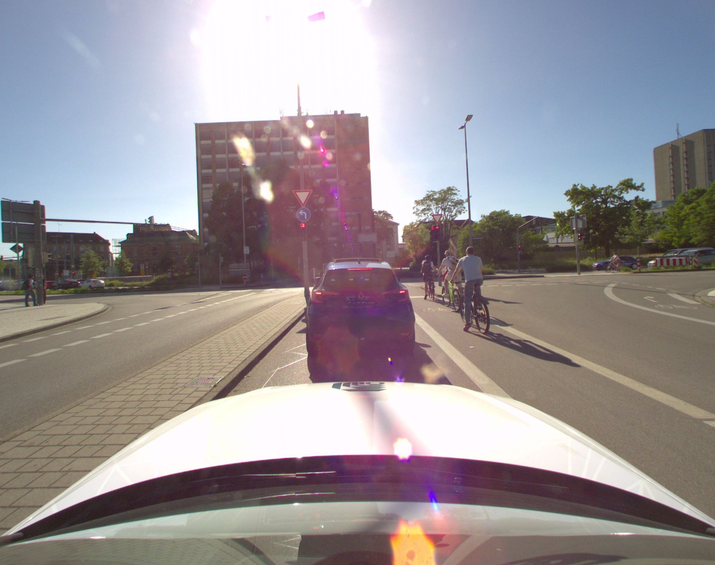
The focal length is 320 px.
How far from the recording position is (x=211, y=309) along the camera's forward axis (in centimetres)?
1189

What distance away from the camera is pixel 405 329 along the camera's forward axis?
5132 millimetres

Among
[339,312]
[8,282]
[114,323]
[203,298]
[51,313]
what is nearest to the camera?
[339,312]

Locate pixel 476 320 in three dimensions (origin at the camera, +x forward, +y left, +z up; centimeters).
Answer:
(719, -260, -81)

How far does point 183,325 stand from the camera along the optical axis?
341 inches

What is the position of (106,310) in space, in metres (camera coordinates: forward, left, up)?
(14.43, 11.28, -1.23)

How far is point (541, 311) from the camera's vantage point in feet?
30.8

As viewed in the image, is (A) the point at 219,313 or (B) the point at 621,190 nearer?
(A) the point at 219,313

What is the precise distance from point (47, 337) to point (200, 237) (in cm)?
7748

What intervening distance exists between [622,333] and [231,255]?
5388cm

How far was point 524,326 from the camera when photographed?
7.41 m

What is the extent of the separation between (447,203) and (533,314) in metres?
64.1

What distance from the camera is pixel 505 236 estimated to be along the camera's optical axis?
1605 inches

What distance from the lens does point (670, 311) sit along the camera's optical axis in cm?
876

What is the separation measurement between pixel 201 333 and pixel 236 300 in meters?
7.68

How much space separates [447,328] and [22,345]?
955 cm

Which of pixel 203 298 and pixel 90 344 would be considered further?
pixel 203 298

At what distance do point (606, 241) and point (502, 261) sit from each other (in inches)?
522

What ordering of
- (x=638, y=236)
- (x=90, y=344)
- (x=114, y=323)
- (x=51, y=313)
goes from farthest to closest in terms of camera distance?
1. (x=638, y=236)
2. (x=51, y=313)
3. (x=114, y=323)
4. (x=90, y=344)

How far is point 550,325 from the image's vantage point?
7.46m

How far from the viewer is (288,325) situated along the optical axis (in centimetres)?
739

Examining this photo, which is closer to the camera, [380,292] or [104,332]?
[380,292]

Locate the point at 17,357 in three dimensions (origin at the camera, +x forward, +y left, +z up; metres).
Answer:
(6.25, 6.57, -1.42)
